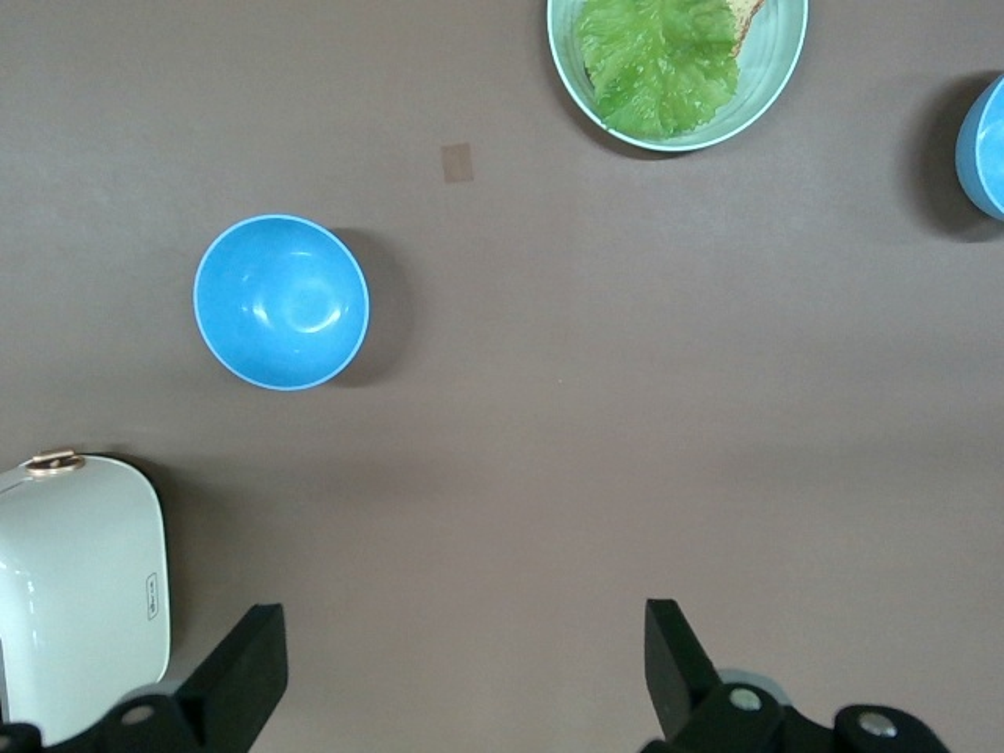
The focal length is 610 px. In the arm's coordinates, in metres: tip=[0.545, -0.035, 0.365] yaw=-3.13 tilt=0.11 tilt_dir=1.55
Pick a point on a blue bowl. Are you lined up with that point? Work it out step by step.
Blue bowl: pixel (280, 294)
Going straight down, the gripper lands at: (496, 370)
Error right in the image ≈ -0.182 m
Error up in the image ≈ 0.069 m
Image right, in the arm's axes = (cos(yaw), sin(yaw)) = (cos(-3.13), sin(-3.13)) = (-1.000, -0.012)
Image up, in the arm's axes = (-sin(yaw), cos(yaw)) = (0.012, -1.000)
Move = error right × image right + error up × image up = -0.182 × (-1.000, -0.012) + 0.069 × (0.012, -1.000) = (0.183, -0.067) m
Goal = tip + move = (0.545, -0.035) + (0.183, -0.067) = (0.728, -0.102) m
Distance to move = √(0.183² + (-0.067)²) = 0.195 m
Lined up (within 0.02 m)? 0.195 ≥ 0.02, so no
